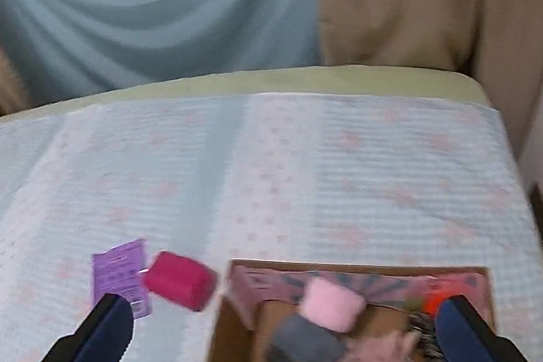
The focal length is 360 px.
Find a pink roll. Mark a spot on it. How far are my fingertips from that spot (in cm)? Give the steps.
Where the fingertips would meet: at (284, 296), depth ~ 12.9 cm
Pink roll: at (332, 304), depth ~ 38.1 cm
Forward = object depth - fingertip depth = 38.1 - 12.9 = 25.2 cm
Right of the fingertips ~ 5.5 cm
Down from the fingertips ~ 8.2 cm
Straight-line distance = sqrt(forward**2 + right**2 + down**2) = sqrt(25.2**2 + 5.5**2 + 8.2**2) = 27.1 cm
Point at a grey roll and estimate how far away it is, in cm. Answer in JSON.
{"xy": [303, 350], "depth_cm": 37.0}
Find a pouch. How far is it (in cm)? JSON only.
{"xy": [180, 281], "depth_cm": 48.8}
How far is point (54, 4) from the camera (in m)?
0.927
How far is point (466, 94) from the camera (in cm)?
69.8
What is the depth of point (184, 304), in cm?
48.3
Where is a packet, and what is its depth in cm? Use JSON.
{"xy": [121, 275], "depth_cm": 55.0}
